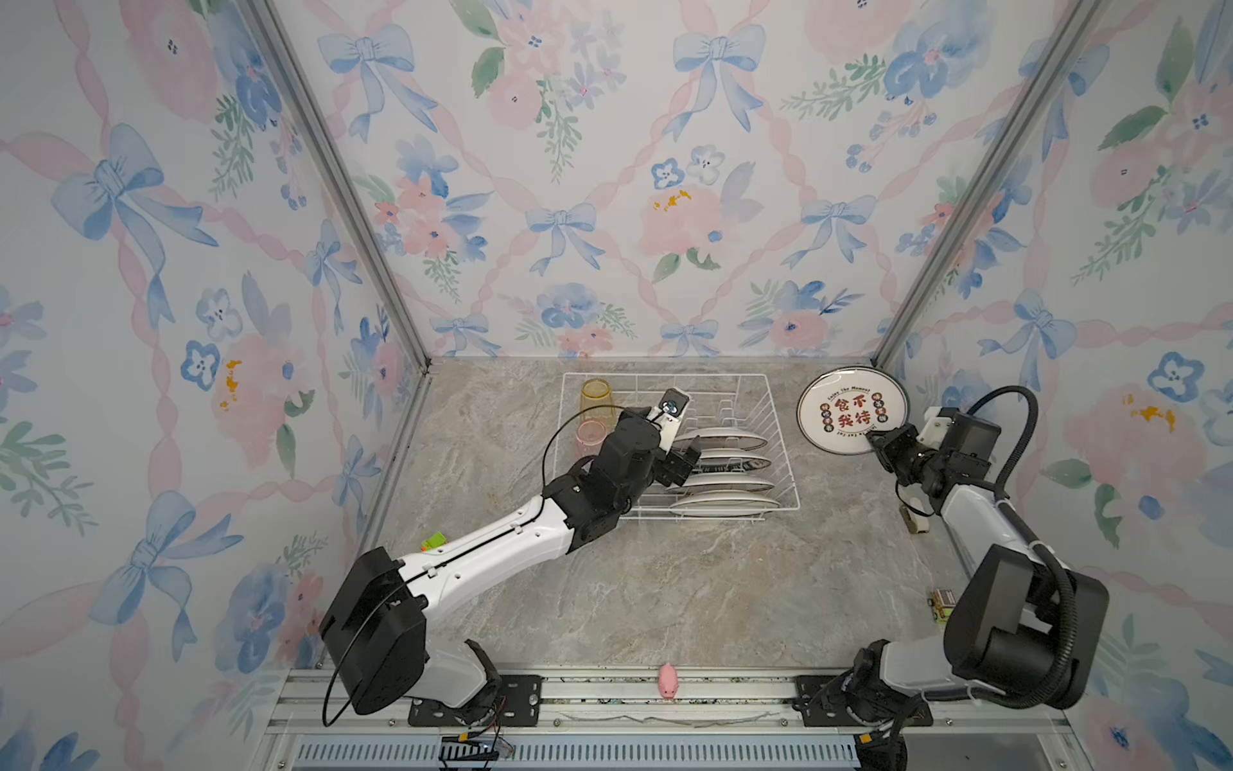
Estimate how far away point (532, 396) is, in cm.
115.9
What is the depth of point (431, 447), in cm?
106.8
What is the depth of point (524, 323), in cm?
118.0
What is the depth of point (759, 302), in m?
1.138
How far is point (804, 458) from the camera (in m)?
1.052
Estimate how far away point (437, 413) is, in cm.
112.8
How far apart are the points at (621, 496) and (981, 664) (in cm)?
39.3
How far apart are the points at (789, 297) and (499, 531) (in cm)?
89.6
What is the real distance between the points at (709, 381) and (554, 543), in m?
0.756
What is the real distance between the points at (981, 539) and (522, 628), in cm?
68.5
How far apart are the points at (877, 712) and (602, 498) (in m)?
0.519
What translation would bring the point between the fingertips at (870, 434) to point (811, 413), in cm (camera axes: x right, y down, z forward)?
-8.1, -3.8, 7.5
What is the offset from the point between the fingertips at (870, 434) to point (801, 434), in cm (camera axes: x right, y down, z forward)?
-11.2, 0.3, 4.5
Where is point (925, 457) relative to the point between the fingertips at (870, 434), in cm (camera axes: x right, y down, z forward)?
1.1, 2.9, -14.5
